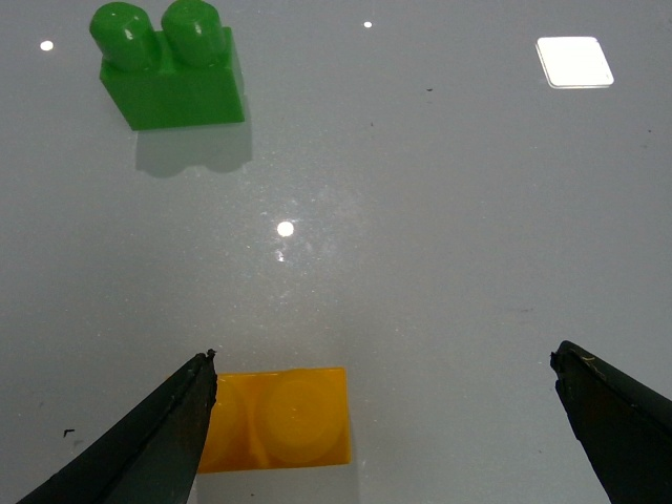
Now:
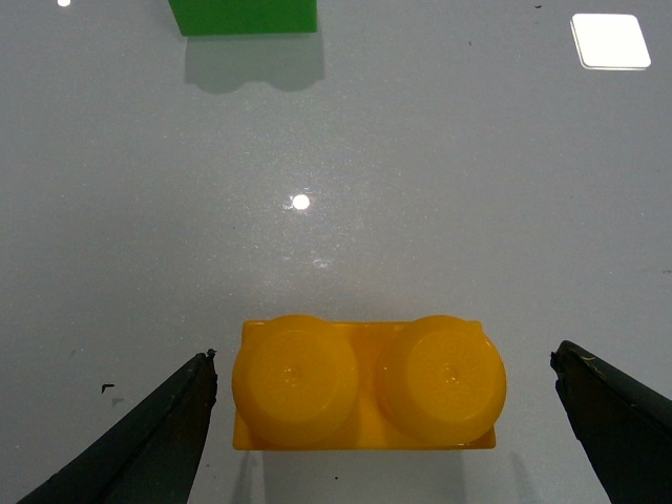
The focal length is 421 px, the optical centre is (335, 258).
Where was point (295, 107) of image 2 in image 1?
[228, 187]
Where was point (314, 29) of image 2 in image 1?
[242, 119]
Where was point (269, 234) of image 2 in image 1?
[204, 296]
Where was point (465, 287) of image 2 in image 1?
[364, 332]
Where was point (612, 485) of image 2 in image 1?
on the gripper
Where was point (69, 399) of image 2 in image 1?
[37, 444]
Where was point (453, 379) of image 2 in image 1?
[299, 415]
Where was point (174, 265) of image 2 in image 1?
[126, 326]
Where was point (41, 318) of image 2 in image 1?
[14, 377]
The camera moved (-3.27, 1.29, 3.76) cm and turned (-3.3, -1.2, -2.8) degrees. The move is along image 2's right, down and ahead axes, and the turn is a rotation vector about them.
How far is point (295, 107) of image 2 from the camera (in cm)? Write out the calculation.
Match in image 1: (228, 187)
Lens distortion: small
Corrected for the turn = (228, 187) rotated by (3.3, 1.2, 2.8) degrees = (240, 157)
Disparity in x = 240 - 295 = -55 px
Pixels from centre = 240 - 335 = -95 px
Depth = (focal length * move right - pixels from centre * move ahead) / disparity = (421 * (-3.27) - (-95) * 3.76) / (-55) = (-1376.67 - (-357.2)) / (-55) = -1019.47 / (-55) = 18.5 cm
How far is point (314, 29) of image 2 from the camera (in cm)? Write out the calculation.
Match in image 1: (242, 119)
Lens distortion: small
Corrected for the turn = (242, 119) rotated by (3.3, 1.2, 2.8) degrees = (257, 88)
Disparity in y = 88 - 29 = 59 px
Pixels from centre = 88 - 258 = -170 px
Depth = (focal length * move down - pixels from centre * move ahead) / disparity = (421 * 1.29 - (-170) * 3.76) / 59 = (543.09 - (-639.2)) / 59 = 1182.29 / 59 = 20.0 cm
